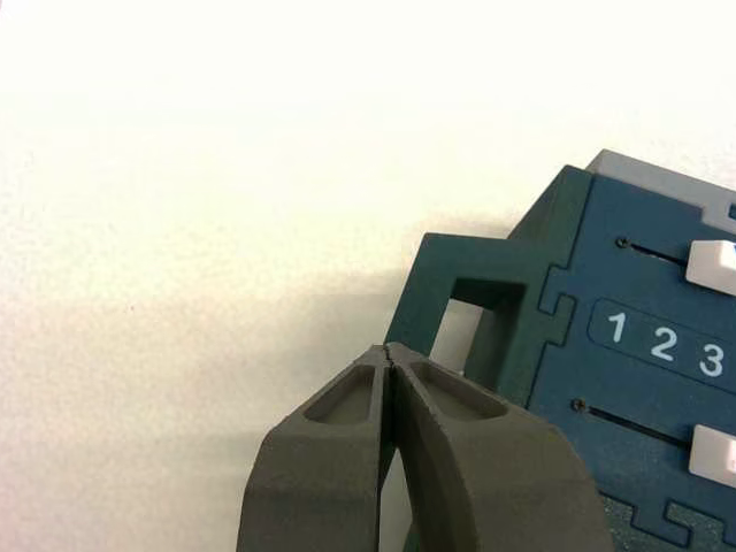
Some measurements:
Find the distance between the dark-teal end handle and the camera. 17.5 cm
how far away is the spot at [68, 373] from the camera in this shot 23.7 cm
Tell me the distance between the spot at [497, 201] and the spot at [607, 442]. 14.0 cm
